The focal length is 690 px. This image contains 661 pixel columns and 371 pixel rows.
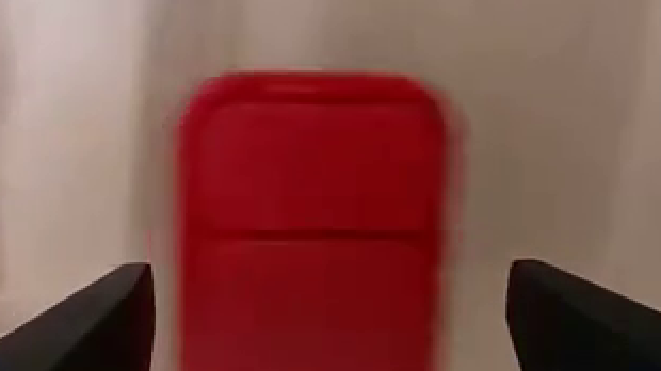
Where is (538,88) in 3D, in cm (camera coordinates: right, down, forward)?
(5.9, -2.8, 20.5)

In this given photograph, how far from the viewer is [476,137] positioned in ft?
0.67

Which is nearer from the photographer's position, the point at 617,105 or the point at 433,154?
the point at 433,154

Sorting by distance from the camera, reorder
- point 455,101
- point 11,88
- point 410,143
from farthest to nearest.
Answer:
point 455,101, point 11,88, point 410,143

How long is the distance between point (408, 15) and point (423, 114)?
3.36 inches

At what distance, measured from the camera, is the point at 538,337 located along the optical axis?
0.10m

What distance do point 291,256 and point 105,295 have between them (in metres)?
0.04

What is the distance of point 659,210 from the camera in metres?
0.22

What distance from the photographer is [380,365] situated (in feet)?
0.40

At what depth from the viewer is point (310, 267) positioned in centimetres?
11.7

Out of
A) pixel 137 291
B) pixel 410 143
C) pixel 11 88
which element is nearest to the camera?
pixel 137 291

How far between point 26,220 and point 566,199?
157 millimetres

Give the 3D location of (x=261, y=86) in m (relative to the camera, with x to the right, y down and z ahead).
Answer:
(-0.012, -0.016, 0.113)

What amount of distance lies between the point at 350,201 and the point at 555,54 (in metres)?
0.11

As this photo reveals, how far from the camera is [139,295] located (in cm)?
9.5

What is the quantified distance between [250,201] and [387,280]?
0.03m

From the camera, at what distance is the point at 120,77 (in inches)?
7.23

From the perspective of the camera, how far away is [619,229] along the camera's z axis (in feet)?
0.71

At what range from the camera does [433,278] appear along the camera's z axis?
0.401 ft

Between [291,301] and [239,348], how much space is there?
0.01 meters

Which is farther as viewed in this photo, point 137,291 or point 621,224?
point 621,224

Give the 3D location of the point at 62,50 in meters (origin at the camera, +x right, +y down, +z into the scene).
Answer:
(-0.072, -0.037, 0.180)

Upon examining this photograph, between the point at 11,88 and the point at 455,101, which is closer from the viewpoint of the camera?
the point at 11,88
